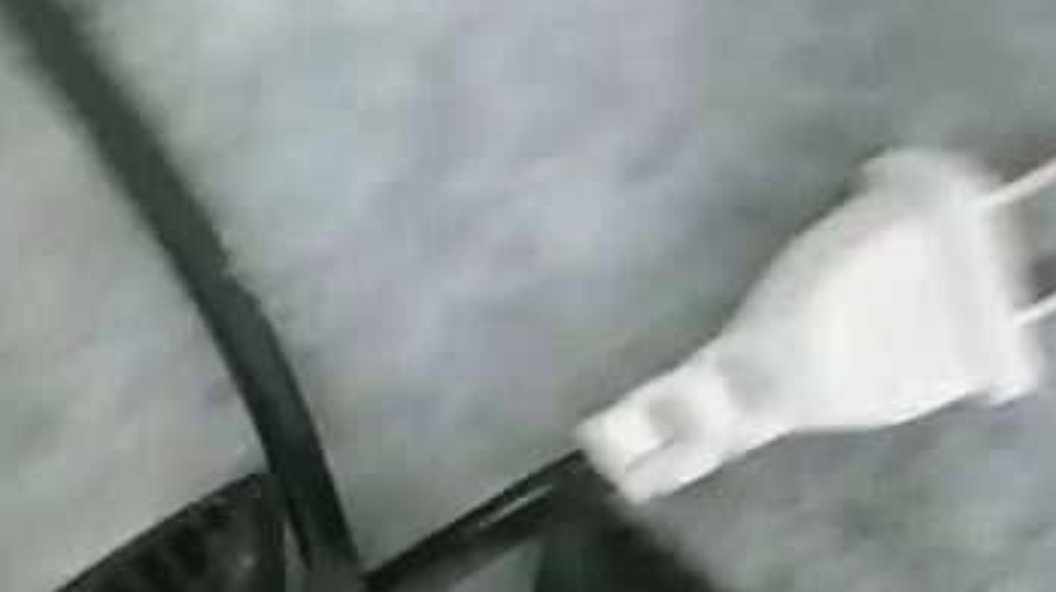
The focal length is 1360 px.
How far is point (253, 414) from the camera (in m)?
0.126
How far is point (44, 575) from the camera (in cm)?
12.8
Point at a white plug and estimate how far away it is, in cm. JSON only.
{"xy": [899, 311], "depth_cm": 12.8}
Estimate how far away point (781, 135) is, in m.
0.128
